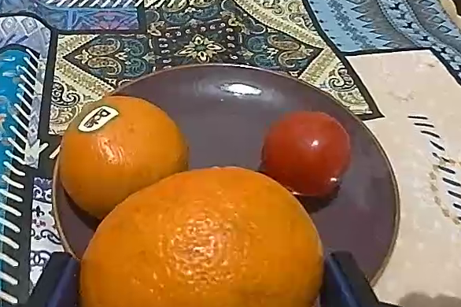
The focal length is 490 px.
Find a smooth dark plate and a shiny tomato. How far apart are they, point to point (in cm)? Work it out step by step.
Smooth dark plate: pixel (223, 110), depth: about 32.0 cm
Shiny tomato: pixel (305, 153), depth: about 25.4 cm
Offset in the image plane: about 4.9 cm
Depth offset = 32.0 - 25.4 = 6.6 cm
Total distance = sqrt(offset in the image plane^2 + depth offset^2) = sqrt(4.9^2 + 6.6^2) = 8.2 cm
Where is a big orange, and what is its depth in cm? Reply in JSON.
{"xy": [200, 267], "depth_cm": 9.7}
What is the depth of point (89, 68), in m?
0.361
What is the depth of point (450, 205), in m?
0.291
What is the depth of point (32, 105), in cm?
31.2
